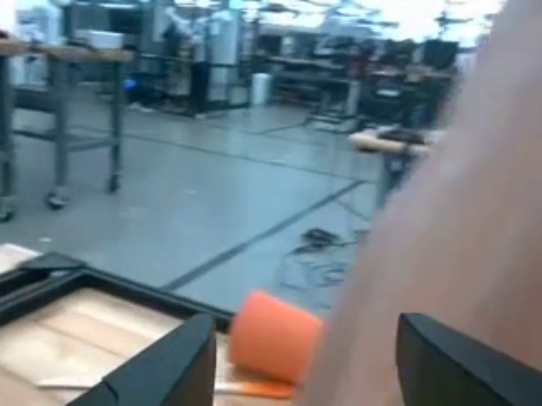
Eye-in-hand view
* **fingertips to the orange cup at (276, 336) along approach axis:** 34.9 cm
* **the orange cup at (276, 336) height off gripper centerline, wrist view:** down 20.6 cm
